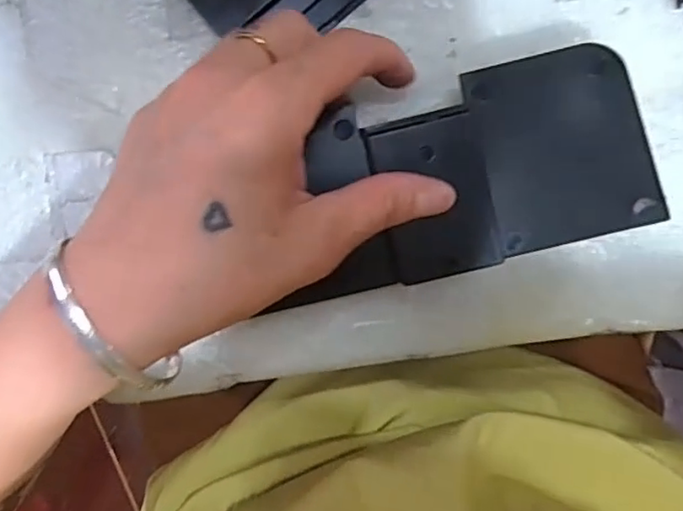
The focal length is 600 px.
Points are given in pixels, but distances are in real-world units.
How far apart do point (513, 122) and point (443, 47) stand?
43 mm

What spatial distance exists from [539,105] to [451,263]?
6.8cm

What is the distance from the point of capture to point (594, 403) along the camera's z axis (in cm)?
32.5

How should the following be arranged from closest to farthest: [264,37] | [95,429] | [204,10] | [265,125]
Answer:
[265,125]
[264,37]
[204,10]
[95,429]

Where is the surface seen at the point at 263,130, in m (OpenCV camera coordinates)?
(-0.023, -0.036, 0.164)

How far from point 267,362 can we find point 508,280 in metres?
0.104

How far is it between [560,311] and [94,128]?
0.207m

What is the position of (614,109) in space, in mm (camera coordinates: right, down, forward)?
(99, -55, 234)

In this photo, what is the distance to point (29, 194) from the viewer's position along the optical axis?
23.7cm

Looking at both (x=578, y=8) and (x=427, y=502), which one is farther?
(x=578, y=8)

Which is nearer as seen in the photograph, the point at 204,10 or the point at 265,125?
the point at 265,125

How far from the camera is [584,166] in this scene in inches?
9.36

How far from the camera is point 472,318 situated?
25.9 centimetres

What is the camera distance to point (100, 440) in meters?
0.748

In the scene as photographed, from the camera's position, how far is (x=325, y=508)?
8.58 inches

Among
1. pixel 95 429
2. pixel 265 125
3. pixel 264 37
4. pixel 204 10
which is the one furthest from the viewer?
pixel 95 429

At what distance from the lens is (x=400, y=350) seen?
0.262 meters

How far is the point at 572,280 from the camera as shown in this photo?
260mm

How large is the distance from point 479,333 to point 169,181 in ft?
0.497

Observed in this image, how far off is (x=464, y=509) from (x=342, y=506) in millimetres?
40

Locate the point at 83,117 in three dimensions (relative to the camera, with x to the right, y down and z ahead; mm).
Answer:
(-107, -58, 233)

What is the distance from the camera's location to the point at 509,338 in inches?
10.37
